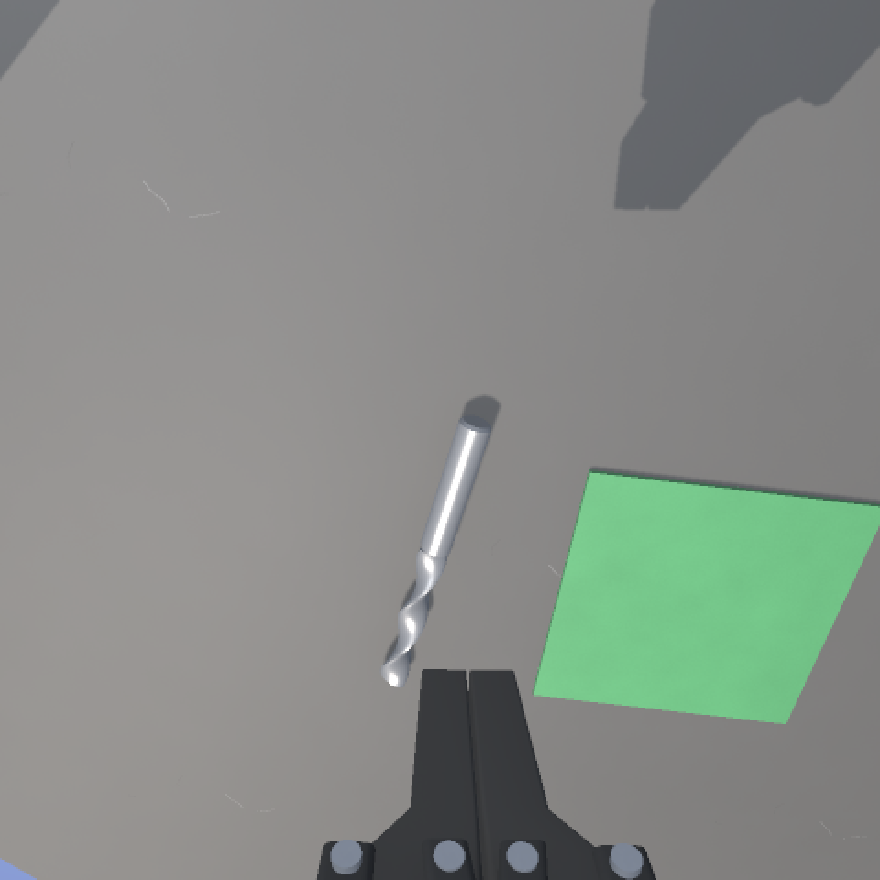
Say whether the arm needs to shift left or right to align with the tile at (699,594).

right

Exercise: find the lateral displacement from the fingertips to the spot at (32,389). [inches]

5.7 to the left

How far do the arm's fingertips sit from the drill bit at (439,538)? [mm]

116

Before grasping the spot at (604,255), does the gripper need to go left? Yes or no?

No

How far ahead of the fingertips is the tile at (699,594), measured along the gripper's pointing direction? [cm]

12.0

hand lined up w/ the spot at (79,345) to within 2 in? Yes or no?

No

